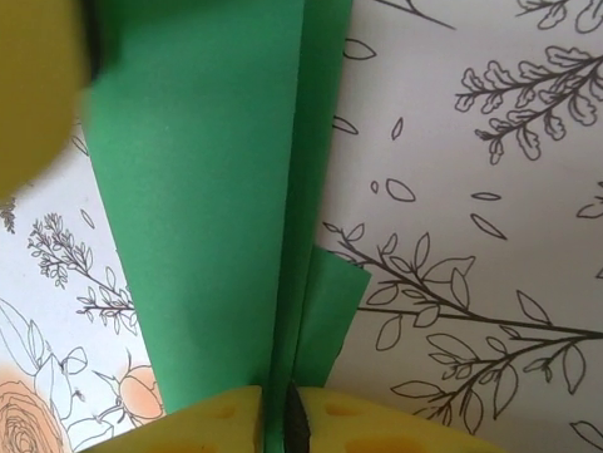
Question: How far does pixel x=221, y=147 lie from the point of view of this shot in m? Roughly is fine. Just the number.
Answer: 0.08

Question: How far does pixel x=517, y=315 lie from the point of view of this shot in m? Roughly is fine. Just the number.
Answer: 0.07

Question: How far does pixel x=354, y=444 lie from the point of view of this shot in m? Roughly is fine. Just the number.
Answer: 0.07

Question: How far does pixel x=537, y=31 lie from the point of view of this shot in m? Roughly is fine. Just the number.
Answer: 0.07

Question: How far does pixel x=123, y=111 lie from the point of view of this shot in m? Roughly is fine. Just the number.
Answer: 0.09

Question: How far does pixel x=470, y=3 lie from the point of view of this shot in m? Roughly is fine. Just the number.
Answer: 0.07

Question: How distant is pixel x=583, y=272 from pixel x=354, y=444 in m? Roughly is fine. Just the number.
Answer: 0.04

Question: How much distance separates the camera from pixel x=583, y=272 in m? Roughly is fine. Just the number.
Answer: 0.07

